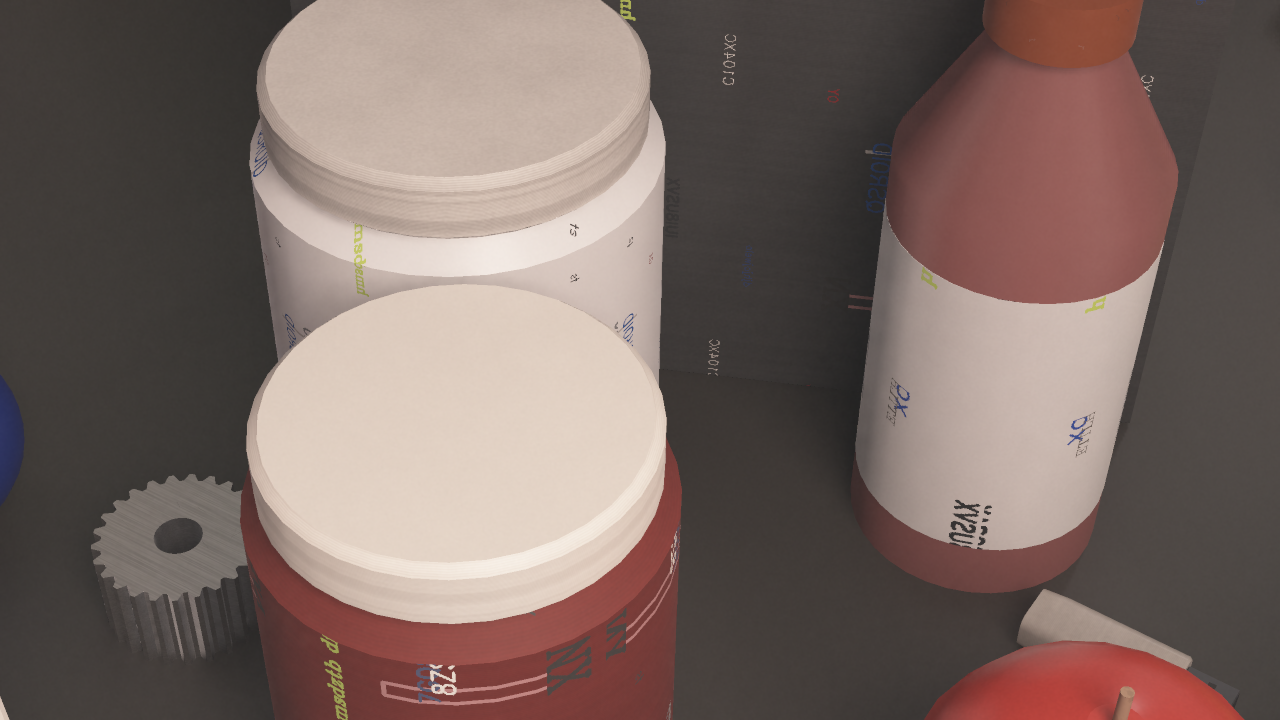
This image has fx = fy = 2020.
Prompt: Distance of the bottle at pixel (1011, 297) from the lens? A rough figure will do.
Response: 16 in

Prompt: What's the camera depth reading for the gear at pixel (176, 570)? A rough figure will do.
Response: 17 in

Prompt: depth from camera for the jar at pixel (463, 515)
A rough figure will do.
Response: 13 in

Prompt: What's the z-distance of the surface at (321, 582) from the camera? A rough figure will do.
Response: 13 in

